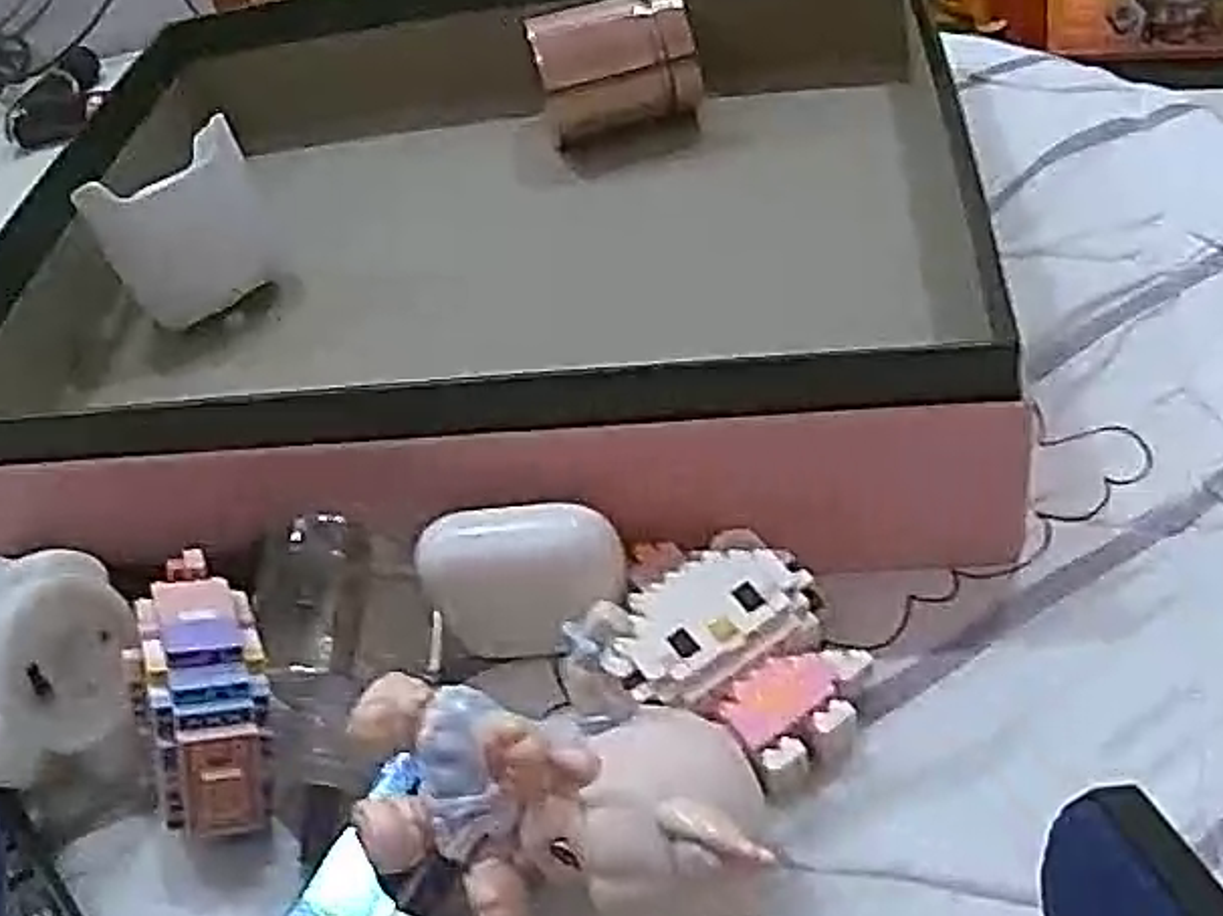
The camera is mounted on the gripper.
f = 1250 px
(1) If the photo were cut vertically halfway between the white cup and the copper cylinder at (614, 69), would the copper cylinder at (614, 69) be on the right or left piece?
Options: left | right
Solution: right
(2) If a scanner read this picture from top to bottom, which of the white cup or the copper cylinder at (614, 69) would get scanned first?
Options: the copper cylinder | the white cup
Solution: the copper cylinder
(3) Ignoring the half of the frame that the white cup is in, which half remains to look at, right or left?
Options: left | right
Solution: right
